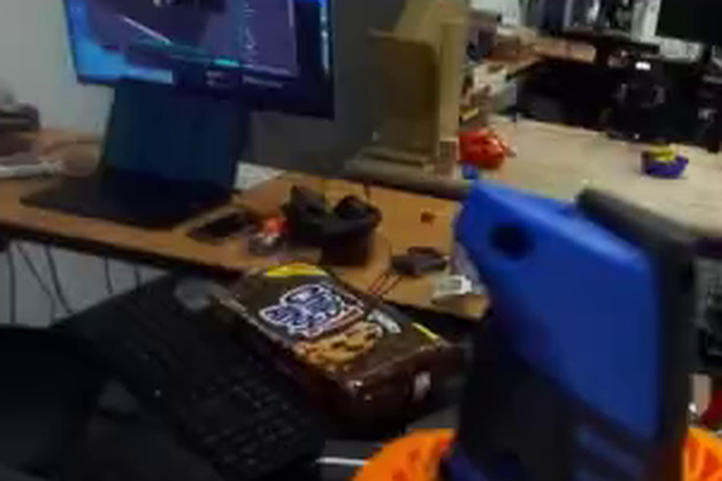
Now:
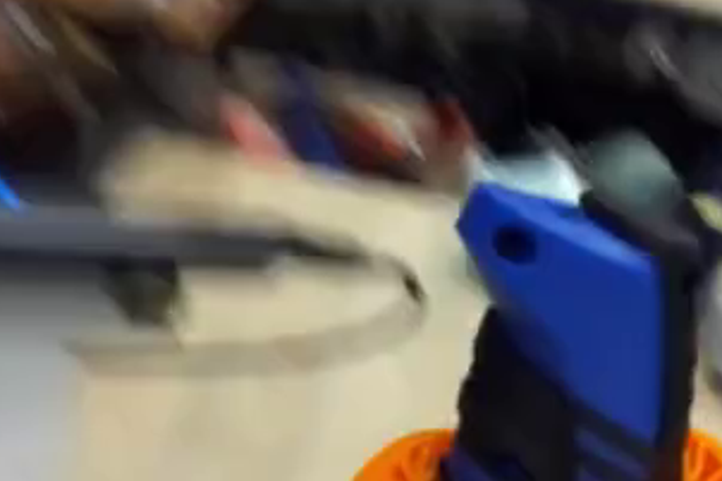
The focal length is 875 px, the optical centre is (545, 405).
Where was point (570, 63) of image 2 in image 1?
out of view
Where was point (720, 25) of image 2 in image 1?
out of view
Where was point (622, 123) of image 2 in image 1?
out of view
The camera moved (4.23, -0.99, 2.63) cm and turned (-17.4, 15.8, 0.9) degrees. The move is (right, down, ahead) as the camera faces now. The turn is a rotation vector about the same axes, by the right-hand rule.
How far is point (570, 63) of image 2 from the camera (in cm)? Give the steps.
Match in image 1: out of view, so can't triangulate
Depth by eye ≈ 248.2 cm
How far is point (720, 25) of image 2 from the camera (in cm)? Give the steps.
Match in image 1: out of view, so can't triangulate
Depth by eye ≈ 214.1 cm
